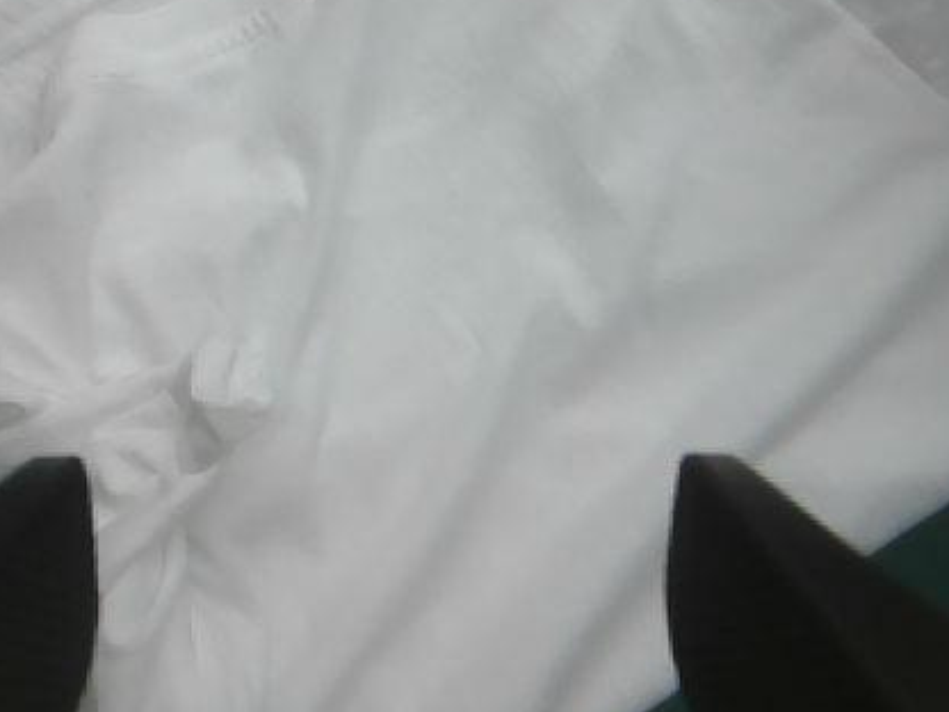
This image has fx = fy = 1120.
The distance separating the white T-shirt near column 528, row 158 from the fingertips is 27.7 cm.
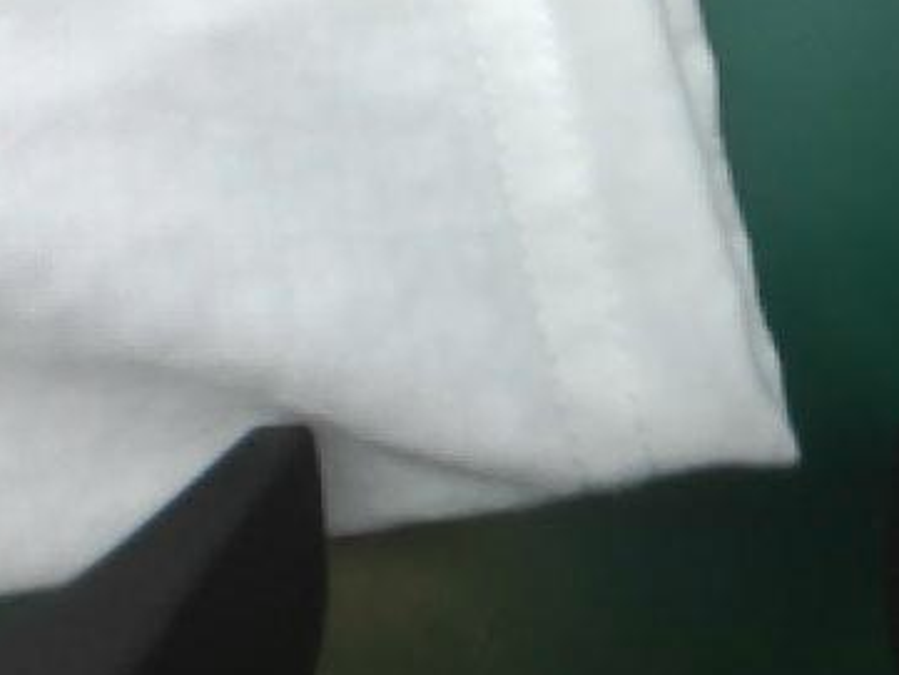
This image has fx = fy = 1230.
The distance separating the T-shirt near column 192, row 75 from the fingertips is 5.7 cm.
